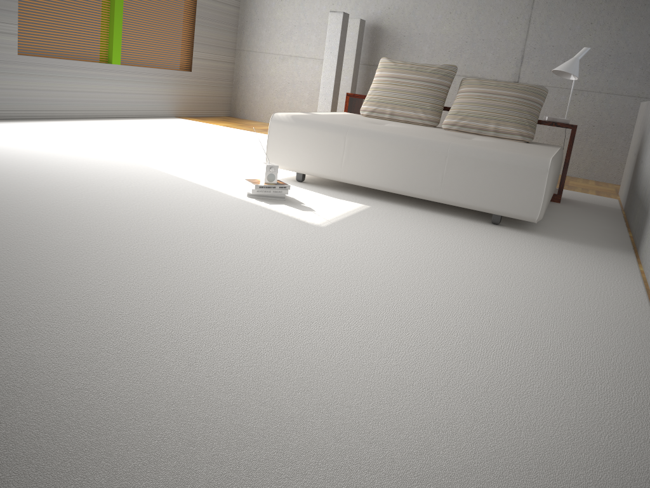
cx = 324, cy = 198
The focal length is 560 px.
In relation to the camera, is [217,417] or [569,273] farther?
[569,273]

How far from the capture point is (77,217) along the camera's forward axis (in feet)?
9.35

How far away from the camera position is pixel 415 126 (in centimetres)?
509

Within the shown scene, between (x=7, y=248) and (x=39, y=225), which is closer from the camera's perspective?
(x=7, y=248)

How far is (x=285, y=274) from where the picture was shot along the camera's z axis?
2441mm

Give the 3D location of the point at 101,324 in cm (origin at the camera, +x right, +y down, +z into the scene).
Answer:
(-71, 40, 179)

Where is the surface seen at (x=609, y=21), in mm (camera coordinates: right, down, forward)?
(3469, -2156, 6838)

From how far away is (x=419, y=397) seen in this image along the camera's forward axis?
1.61 meters

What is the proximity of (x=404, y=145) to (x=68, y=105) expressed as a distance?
4.31 meters

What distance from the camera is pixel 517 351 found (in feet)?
6.50

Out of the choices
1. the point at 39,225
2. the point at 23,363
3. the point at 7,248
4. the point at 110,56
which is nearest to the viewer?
the point at 23,363

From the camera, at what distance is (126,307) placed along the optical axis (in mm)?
1924

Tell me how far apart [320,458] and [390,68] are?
15.4 feet

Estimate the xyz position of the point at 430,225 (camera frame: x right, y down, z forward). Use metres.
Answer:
(0.69, 0.17, 3.66)

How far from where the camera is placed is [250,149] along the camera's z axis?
599cm

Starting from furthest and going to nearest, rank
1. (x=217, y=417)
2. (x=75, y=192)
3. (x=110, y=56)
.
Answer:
(x=110, y=56), (x=75, y=192), (x=217, y=417)

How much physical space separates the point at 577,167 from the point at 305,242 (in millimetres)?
5476

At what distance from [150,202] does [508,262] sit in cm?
208

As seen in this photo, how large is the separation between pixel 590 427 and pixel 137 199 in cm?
266

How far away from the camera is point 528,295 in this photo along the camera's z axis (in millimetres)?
2569

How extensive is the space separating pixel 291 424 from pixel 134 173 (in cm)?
305

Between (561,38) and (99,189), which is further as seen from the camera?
(561,38)

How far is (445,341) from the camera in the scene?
6.52 ft
